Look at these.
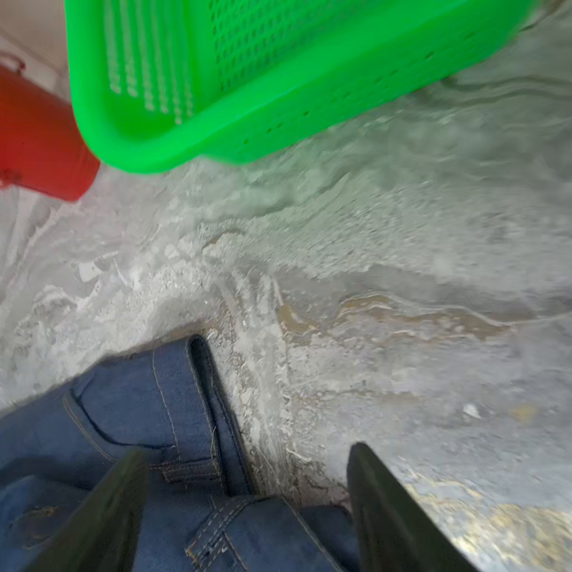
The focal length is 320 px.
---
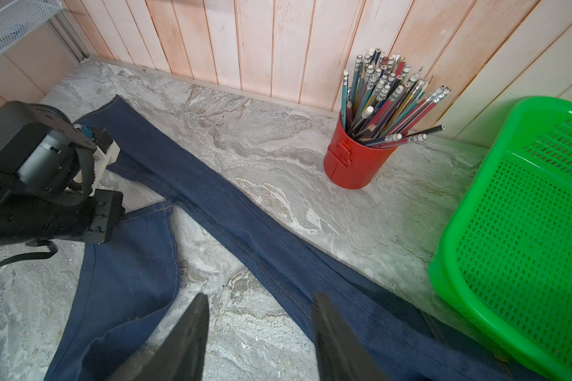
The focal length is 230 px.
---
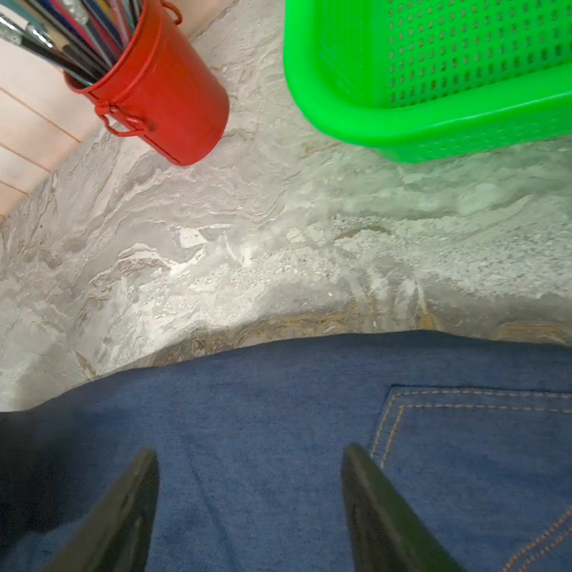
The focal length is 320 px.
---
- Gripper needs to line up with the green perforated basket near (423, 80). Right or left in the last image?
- Right.
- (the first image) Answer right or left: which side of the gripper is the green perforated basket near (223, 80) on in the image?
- Left.
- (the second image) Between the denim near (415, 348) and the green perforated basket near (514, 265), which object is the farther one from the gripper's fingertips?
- The green perforated basket.
